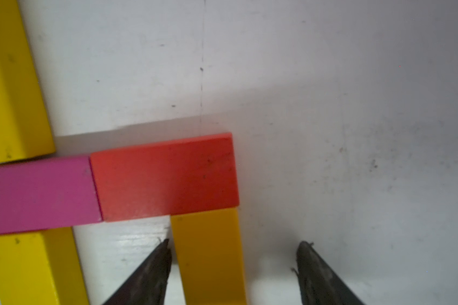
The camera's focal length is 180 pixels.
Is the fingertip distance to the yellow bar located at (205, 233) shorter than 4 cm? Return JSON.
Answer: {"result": true}
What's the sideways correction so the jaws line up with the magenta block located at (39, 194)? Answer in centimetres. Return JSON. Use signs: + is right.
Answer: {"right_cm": -8.7}
